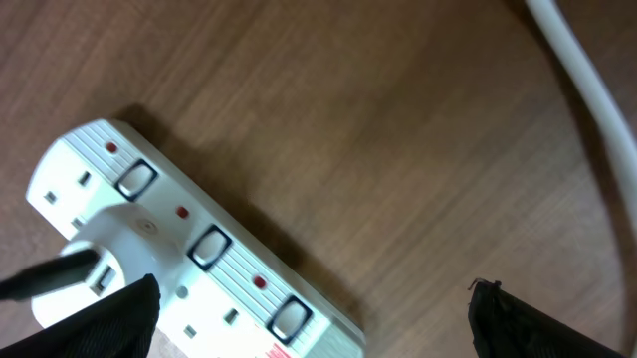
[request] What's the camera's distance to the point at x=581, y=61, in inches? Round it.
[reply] 6 in.
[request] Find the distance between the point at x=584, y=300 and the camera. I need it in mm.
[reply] 154 mm.
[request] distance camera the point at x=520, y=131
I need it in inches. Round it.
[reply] 6 in.
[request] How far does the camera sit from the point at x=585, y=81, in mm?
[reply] 149 mm.
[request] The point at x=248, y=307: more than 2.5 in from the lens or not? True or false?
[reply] True.
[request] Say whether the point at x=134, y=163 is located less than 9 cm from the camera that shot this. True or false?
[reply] False.
